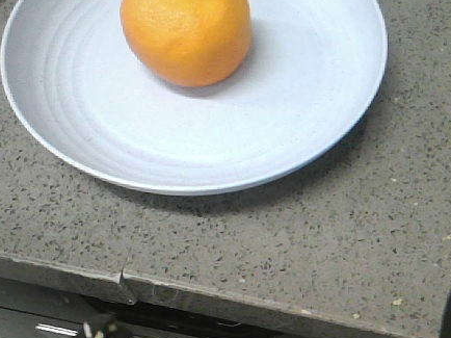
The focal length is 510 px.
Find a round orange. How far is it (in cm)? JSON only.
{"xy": [184, 17], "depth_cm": 27.5}
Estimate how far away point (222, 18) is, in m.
0.280
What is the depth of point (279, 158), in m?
0.292
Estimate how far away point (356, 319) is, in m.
0.253
